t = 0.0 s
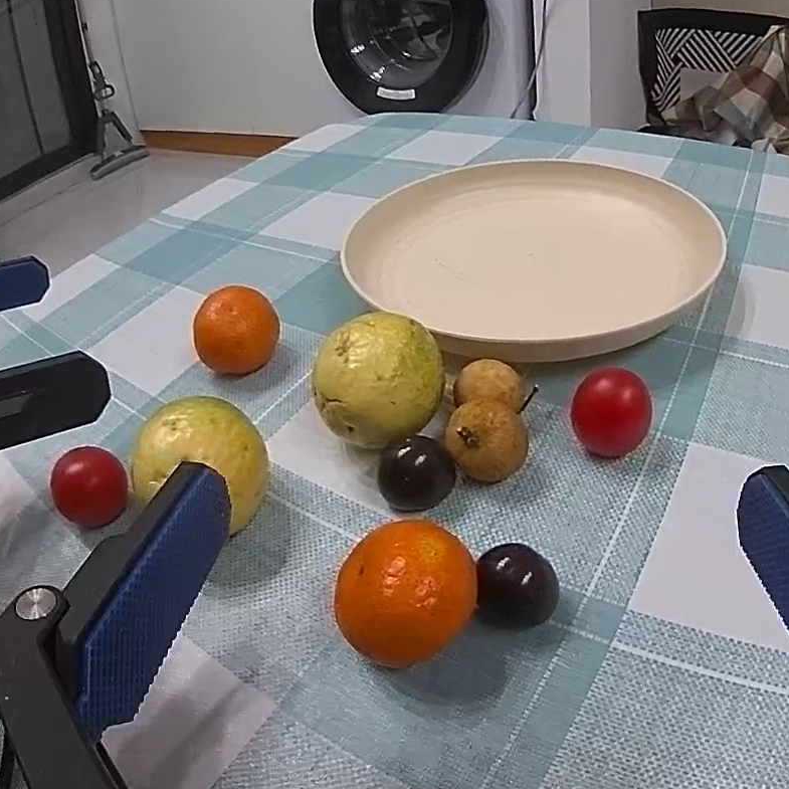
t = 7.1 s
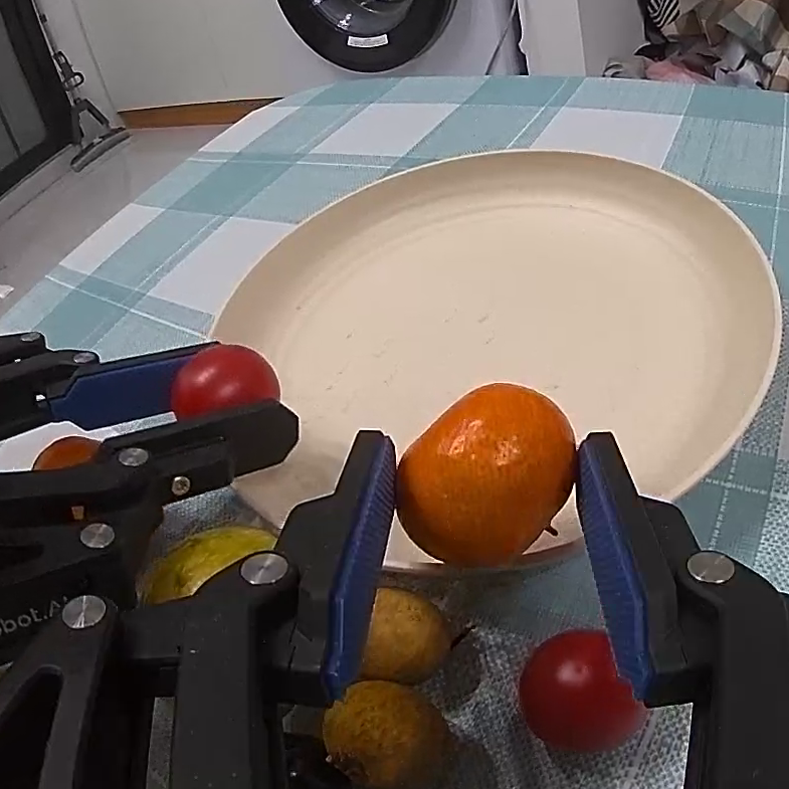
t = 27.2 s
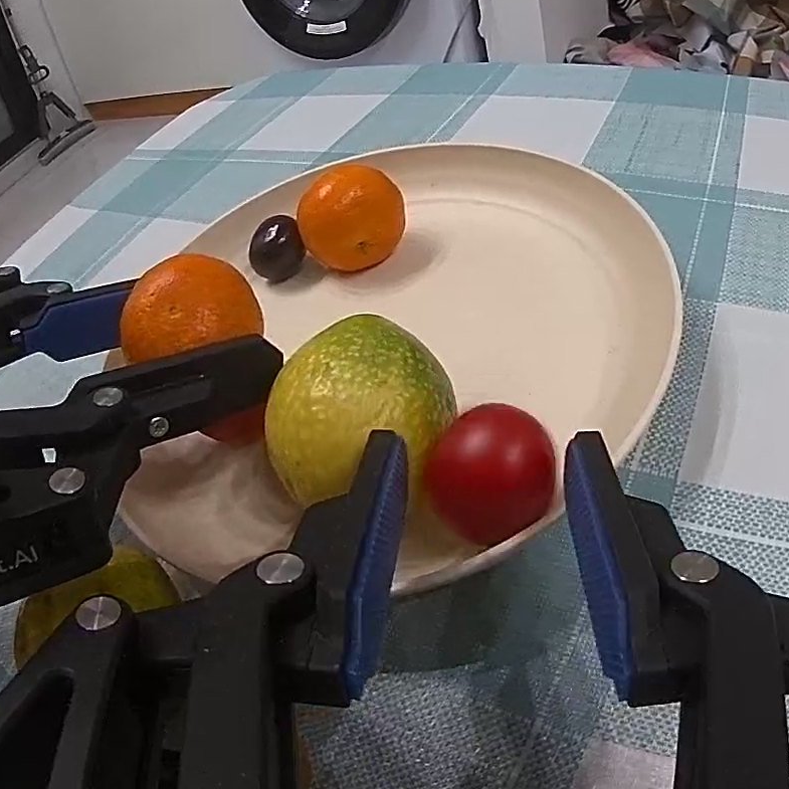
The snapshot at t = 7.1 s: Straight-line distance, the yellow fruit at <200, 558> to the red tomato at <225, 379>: 2 inches.
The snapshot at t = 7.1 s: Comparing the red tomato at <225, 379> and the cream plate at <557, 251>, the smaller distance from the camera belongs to the red tomato.
